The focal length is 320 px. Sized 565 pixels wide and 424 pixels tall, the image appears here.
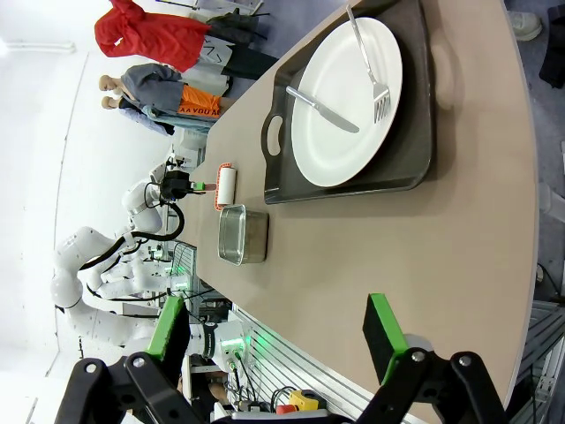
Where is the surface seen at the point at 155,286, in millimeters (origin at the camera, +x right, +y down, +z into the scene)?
(-879, 477, 2053)

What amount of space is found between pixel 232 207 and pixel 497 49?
59.6 cm

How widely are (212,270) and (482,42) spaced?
0.953m

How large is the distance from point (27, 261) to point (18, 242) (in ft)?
1.009

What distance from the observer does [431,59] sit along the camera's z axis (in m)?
0.311

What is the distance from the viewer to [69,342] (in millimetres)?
3771

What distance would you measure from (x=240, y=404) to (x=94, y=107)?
16.167ft

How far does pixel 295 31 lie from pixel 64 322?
193.95 inches

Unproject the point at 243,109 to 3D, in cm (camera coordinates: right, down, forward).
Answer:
(-11.7, -31.4, 89.6)

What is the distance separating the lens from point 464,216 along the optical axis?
274 mm

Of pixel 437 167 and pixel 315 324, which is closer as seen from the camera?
pixel 437 167

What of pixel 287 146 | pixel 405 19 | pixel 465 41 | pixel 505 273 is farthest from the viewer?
pixel 287 146

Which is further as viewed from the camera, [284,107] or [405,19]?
[284,107]

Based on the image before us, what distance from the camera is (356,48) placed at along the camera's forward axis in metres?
0.421

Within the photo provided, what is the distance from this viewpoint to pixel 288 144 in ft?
1.996

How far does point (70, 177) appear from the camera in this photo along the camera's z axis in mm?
4037

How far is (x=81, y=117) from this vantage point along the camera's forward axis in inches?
162.20

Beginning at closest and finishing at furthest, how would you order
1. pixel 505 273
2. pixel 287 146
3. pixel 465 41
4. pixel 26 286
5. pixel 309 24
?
pixel 505 273 → pixel 465 41 → pixel 287 146 → pixel 309 24 → pixel 26 286

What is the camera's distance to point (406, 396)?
7.4 centimetres

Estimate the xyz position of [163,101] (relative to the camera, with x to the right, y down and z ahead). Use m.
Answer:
(-1.200, -1.168, 2.917)

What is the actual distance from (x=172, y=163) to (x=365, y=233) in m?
0.780

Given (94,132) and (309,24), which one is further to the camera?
(94,132)

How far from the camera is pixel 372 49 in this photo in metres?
0.383
